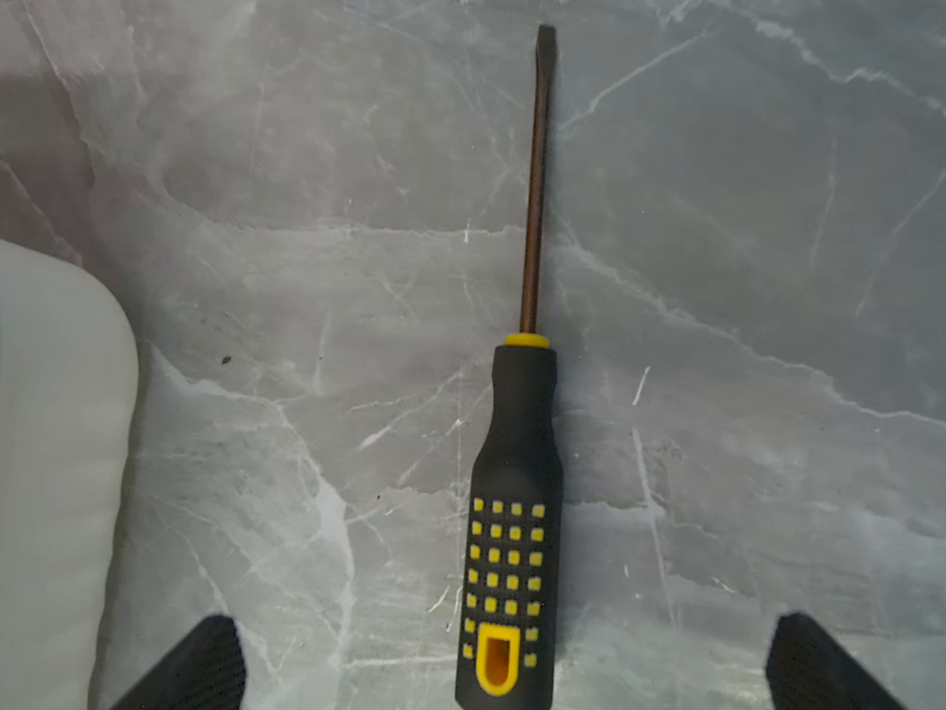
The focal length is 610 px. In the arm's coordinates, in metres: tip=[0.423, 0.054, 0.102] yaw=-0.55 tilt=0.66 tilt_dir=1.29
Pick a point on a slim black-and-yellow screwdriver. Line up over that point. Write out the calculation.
Slim black-and-yellow screwdriver: at (514, 526)
Spot straight below the gripper: (566, 548)
Offset right in the image ≈ -0.013 m
Offset up in the image ≈ 0.007 m
Image right, in the arm's axes = (cos(yaw), sin(yaw)) = (cos(-0.55), sin(-0.55)) = (0.853, -0.523)
Image up, in the arm's axes = (-sin(yaw), cos(yaw)) = (0.523, 0.853)
Move = offset right × image right + offset up × image up = -0.013 × (0.853, -0.523) + 0.007 × (0.523, 0.853) = (-0.007, 0.013) m
Goal = tip + move = (0.423, 0.054) + (-0.007, 0.013) = (0.416, 0.067) m
Distance to move = √((-0.007)² + 0.013²) = 0.015 m
Lined up before moving (within 0.02 m)? 0.015 < 0.02, so yes
